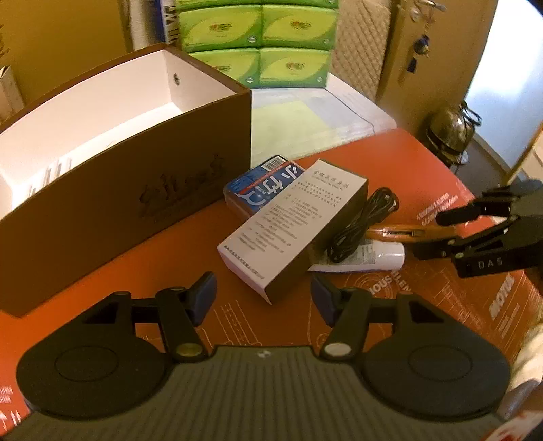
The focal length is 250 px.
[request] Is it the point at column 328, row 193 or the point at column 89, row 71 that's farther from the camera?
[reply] The farther one is the point at column 89, row 71.
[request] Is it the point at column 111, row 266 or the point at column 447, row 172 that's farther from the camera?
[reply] The farther one is the point at column 447, row 172.
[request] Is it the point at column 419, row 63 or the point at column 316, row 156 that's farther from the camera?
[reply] The farther one is the point at column 419, row 63.
